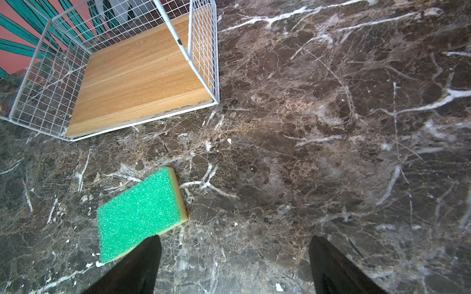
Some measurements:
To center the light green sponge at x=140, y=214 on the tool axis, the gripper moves 115 mm to the left and 71 mm down.
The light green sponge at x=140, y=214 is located 164 mm from the end effector's fingertips.
